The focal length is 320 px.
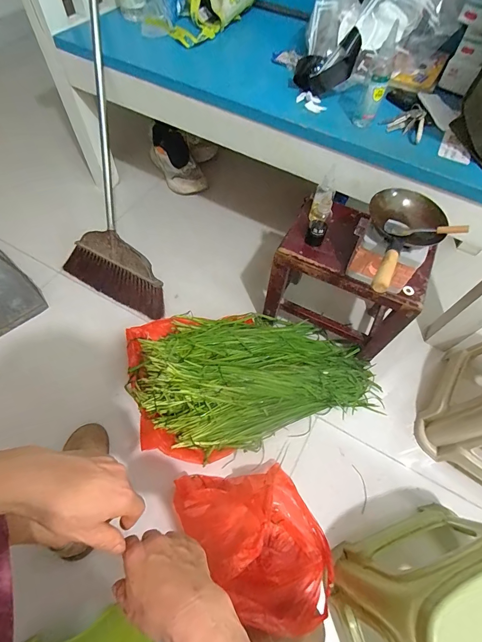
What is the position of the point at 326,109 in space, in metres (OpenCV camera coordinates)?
(0.164, -0.405, 0.620)

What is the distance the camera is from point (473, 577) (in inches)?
16.20

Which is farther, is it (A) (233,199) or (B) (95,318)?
(A) (233,199)

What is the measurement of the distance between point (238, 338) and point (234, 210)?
51.4 centimetres

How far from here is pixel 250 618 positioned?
484mm

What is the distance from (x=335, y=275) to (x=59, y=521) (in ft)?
1.740

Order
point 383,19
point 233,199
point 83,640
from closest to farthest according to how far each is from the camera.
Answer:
1. point 83,640
2. point 383,19
3. point 233,199

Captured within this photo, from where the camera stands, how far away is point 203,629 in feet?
0.821

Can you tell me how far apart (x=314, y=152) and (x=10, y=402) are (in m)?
0.848

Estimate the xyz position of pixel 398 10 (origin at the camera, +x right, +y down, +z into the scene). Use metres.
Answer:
(0.287, -0.568, 0.591)

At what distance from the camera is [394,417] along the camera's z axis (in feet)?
3.086

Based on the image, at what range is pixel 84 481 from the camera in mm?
292

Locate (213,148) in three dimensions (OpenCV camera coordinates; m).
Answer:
(-0.095, -0.601, 1.127)

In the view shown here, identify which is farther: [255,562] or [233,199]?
[233,199]

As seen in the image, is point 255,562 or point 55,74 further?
point 55,74

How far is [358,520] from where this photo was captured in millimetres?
726

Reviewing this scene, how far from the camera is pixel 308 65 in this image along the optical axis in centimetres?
62.0

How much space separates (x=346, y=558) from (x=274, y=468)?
20.2 centimetres

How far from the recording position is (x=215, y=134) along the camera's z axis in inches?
27.37

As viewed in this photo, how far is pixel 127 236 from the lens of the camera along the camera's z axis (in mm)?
1067

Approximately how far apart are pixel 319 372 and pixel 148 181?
89.5 centimetres

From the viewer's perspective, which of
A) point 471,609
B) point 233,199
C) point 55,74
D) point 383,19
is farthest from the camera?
point 233,199

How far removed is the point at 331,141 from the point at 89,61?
569mm
